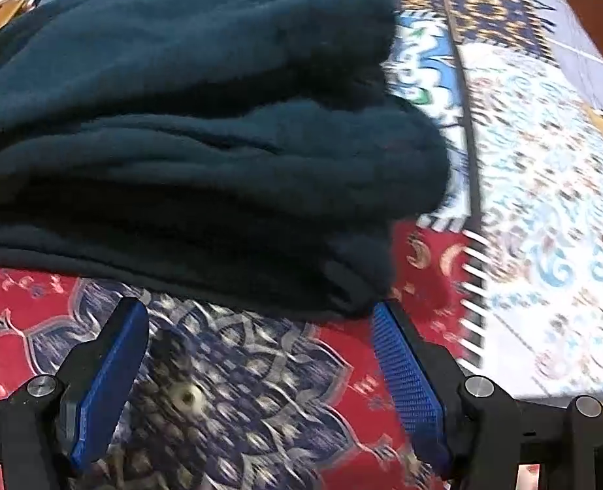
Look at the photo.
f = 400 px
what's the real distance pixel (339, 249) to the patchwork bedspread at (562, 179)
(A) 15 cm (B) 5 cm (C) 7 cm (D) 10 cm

(A)

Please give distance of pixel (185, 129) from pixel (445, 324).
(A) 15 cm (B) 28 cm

(A)

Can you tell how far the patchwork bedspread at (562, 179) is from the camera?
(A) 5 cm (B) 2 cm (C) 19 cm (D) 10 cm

(C)

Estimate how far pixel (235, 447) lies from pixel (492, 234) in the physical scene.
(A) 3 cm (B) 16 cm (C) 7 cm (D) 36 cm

(B)

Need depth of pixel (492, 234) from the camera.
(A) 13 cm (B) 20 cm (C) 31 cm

(B)

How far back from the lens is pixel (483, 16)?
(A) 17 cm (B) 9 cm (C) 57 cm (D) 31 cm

(D)

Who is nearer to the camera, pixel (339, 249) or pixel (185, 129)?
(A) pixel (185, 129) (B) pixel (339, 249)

(A)

